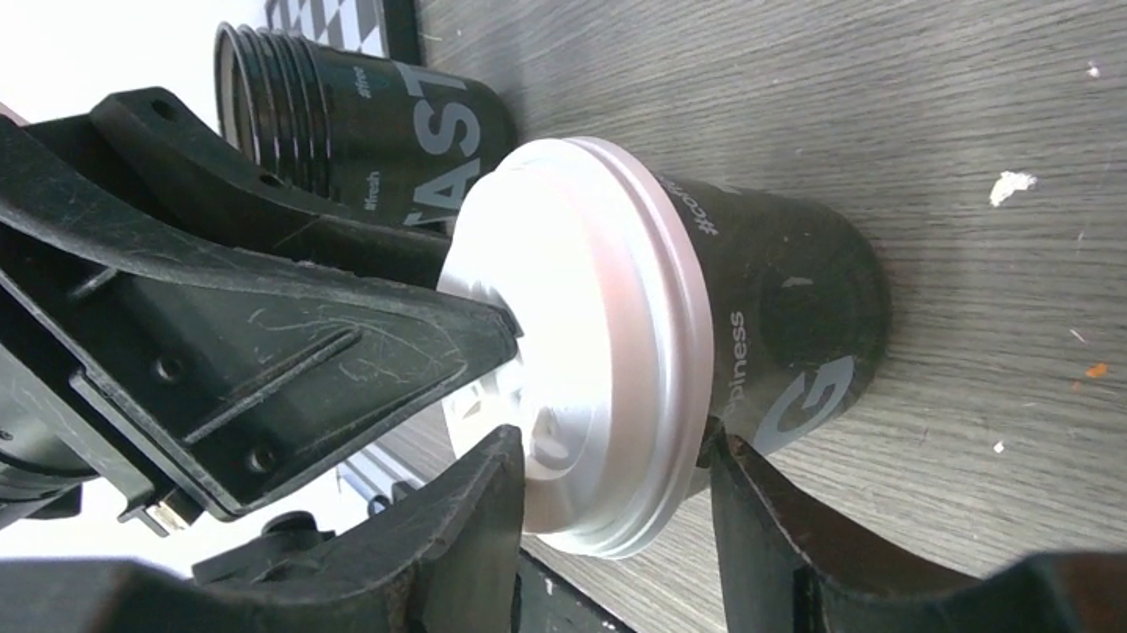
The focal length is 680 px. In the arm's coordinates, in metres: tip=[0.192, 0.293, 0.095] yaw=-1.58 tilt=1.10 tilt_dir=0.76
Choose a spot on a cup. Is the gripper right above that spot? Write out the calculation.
Cup: pixel (693, 296)
Spot straight below the gripper: (619, 451)
Error right in the image ≈ 0.025 m
Error up in the image ≈ 0.035 m
Image right, in the arm's axes = (cos(yaw), sin(yaw)) = (cos(-1.58), sin(-1.58)) = (-0.009, -1.000)
Image up, in the arm's axes = (-sin(yaw), cos(yaw)) = (1.000, -0.009)
Move = error right × image right + error up × image up = 0.025 × (-0.009, -1.000) + 0.035 × (1.000, -0.009) = (0.035, -0.025) m
Target = tip + move = (0.192, 0.293) + (0.035, -0.025) = (0.227, 0.268) m
Length of the move = √(0.035² + (-0.025)²) = 0.043 m
Lined up (within 0.02 m)? 0.043 ≥ 0.02, so no
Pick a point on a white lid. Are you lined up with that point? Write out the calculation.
White lid: pixel (574, 254)
Spot straight below the gripper: (619, 451)
Error right in the image ≈ 0.007 m (measured in the arm's xy plane; from this camera angle, the point appears left of the landing spot)
Error up in the image ≈ 0.043 m
Image right, in the arm's axes = (cos(yaw), sin(yaw)) = (cos(-1.58), sin(-1.58)) = (-0.009, -1.000)
Image up, in the arm's axes = (-sin(yaw), cos(yaw)) = (1.000, -0.009)
Move = error right × image right + error up × image up = 0.007 × (-0.009, -1.000) + 0.043 × (1.000, -0.009) = (0.043, -0.007) m
Target = tip + move = (0.192, 0.293) + (0.043, -0.007) = (0.235, 0.286) m
Length of the move = √(0.043² + (-0.007)²) = 0.044 m
Lined up (within 0.02 m)? 0.044 ≥ 0.02, so no
